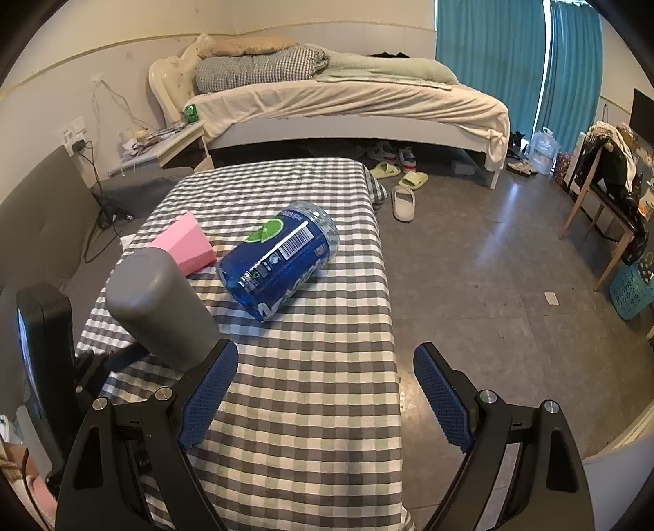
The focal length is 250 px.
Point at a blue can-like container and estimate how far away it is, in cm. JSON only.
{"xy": [282, 262], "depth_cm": 20.8}
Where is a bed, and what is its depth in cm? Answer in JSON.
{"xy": [348, 102], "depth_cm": 111.0}
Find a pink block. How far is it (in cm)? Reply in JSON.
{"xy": [186, 245], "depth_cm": 24.6}
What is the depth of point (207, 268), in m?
0.283
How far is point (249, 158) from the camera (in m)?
1.538
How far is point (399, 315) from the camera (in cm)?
82.1
